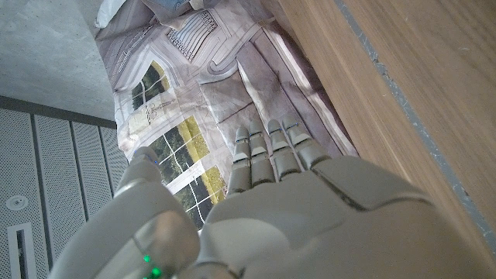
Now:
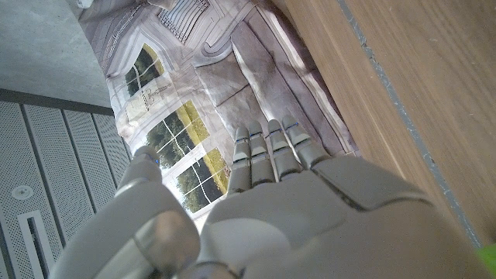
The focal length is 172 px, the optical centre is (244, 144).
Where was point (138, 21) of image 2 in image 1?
[148, 39]
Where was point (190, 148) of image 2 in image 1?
[188, 165]
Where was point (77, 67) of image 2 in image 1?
[90, 81]
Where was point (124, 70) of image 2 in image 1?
[131, 85]
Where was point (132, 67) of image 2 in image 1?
[140, 83]
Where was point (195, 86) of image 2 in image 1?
[198, 102]
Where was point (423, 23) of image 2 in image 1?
[449, 31]
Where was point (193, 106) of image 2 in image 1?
[195, 122]
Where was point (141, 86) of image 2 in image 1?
[145, 100]
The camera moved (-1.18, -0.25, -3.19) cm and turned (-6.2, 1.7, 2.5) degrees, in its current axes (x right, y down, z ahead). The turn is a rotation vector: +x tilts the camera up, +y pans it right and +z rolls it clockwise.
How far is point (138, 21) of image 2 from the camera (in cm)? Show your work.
Same point in image 1: (148, 39)
Lens distortion: small, but non-square pixels can throw off triangulation
Estimated depth ~ 70.4 cm
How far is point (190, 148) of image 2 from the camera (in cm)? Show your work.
Same point in image 1: (188, 165)
Lens distortion: small
Without the rotation = (188, 165) rotated by (6.2, -1.7, -2.5) degrees = (183, 149)
Shift in x = 183 - 190 = -7 px, too small to triangulate
Estimated depth ~ 63.0 cm
